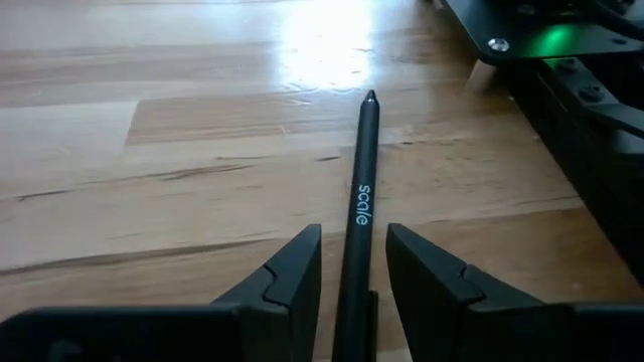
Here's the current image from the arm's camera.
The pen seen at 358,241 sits 11.7cm from the camera.
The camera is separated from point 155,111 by 16.7cm.
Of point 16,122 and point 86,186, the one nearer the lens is point 86,186.
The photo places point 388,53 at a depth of 19.9cm.
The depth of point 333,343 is 10.4cm.
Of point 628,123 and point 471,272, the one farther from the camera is point 628,123.
